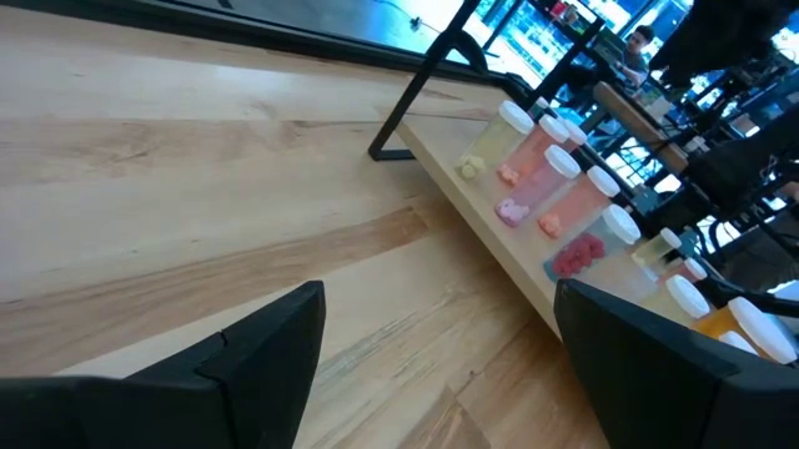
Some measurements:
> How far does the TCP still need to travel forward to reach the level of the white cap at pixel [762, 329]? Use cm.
Estimated 11.5 cm.
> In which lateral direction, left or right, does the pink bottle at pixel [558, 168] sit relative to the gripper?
Hmm, right.
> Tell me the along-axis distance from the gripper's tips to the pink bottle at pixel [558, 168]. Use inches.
Looks like 6.6 in.
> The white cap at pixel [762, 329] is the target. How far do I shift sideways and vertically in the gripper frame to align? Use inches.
It's 8.3 in right and 3.5 in down in the gripper's frame.
